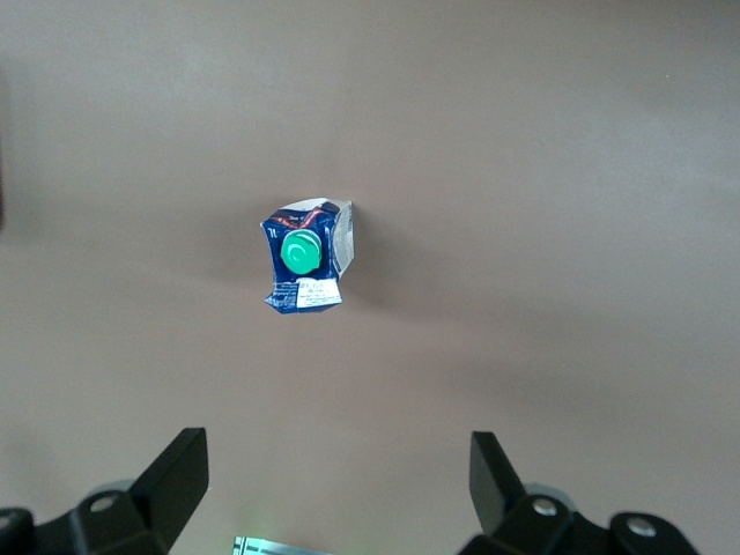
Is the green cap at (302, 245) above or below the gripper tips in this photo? above
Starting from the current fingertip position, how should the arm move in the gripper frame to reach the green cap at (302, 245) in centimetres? left: 4.2 centimeters; up: 6.4 centimeters; forward: 19.1 centimeters
